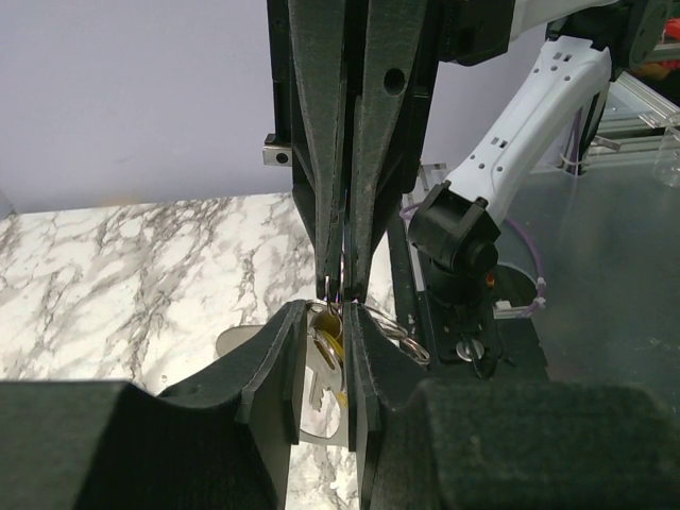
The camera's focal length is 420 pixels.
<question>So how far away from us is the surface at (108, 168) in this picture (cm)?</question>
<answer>74.6</answer>
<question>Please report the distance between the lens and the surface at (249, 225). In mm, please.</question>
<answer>677</answer>
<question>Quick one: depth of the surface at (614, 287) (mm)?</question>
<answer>507</answer>
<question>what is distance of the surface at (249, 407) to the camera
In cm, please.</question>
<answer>6.7</answer>
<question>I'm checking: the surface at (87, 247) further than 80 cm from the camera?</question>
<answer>No.</answer>
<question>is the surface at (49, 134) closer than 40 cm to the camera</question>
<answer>No.</answer>
